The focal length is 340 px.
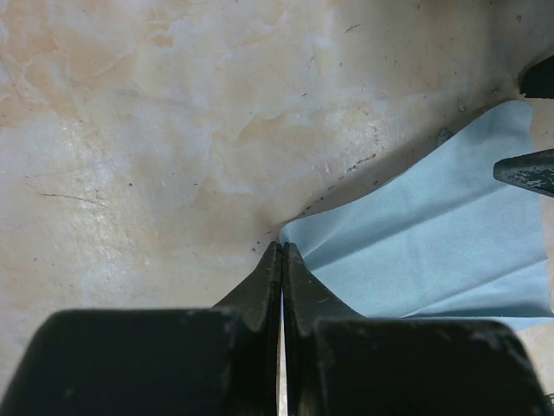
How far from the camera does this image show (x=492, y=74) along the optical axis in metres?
0.14

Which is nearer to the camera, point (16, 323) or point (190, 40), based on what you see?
point (190, 40)

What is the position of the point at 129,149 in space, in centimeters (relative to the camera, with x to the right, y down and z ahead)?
(-6.0, -2.3, 13.2)

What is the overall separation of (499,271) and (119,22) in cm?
20.2

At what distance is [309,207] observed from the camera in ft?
0.49

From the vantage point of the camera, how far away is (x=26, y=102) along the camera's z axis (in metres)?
0.12

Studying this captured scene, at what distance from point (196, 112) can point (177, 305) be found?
3.39 inches

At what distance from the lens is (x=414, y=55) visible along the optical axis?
13.6cm

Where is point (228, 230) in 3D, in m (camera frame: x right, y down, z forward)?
(-0.023, 0.010, 0.147)

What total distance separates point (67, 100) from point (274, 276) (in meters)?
0.10

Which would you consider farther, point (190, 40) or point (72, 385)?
point (190, 40)

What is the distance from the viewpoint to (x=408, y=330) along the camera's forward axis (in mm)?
33

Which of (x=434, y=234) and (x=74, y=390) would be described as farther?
(x=434, y=234)

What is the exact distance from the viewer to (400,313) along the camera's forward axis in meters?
0.17

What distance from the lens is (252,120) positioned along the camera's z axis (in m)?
0.14

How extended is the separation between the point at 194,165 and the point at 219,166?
1.0 centimetres

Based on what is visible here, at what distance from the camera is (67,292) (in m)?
0.15

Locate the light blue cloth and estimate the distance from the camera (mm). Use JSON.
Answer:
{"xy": [434, 234], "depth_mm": 160}
